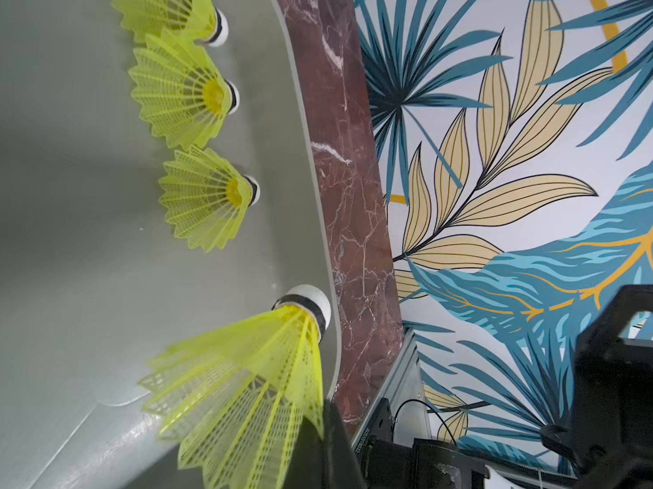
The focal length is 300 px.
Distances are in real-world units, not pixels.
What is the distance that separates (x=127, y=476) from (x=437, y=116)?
0.636 meters

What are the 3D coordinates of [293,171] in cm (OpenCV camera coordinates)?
(-3.1, -6.2, 27.1)

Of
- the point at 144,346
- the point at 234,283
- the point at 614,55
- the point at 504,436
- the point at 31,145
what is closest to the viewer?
the point at 31,145

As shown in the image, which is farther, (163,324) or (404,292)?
(404,292)

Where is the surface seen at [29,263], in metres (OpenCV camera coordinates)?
(-0.149, 0.009, 0.144)

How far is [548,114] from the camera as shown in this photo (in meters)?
0.495

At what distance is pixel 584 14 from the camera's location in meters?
0.452

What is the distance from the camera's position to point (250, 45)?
10.14 inches

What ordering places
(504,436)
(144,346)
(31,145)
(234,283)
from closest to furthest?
(31,145)
(144,346)
(234,283)
(504,436)

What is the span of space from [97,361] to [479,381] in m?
0.702

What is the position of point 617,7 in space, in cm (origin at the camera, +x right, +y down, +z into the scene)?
(41.6, -31.8, 43.4)

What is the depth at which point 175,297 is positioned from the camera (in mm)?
207

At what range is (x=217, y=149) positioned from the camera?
0.250 metres

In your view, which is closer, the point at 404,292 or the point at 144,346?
the point at 144,346

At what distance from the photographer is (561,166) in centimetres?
50.0

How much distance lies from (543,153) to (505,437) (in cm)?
55.6

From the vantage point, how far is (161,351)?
196 millimetres

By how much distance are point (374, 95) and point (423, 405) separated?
0.667m

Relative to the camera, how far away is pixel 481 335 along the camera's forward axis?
62.3 centimetres

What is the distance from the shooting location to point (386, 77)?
0.608 meters

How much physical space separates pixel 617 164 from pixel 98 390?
0.680 meters

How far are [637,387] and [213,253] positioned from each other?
288 millimetres
